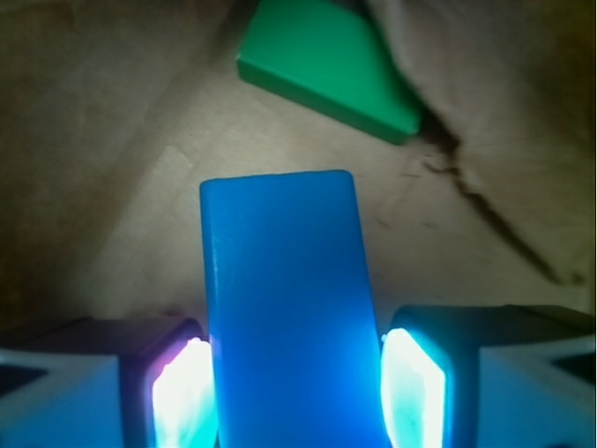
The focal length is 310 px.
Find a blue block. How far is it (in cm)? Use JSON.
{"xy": [293, 330], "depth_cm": 7.2}
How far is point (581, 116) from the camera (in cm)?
10.8
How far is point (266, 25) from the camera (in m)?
0.09
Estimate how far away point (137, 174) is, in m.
0.10
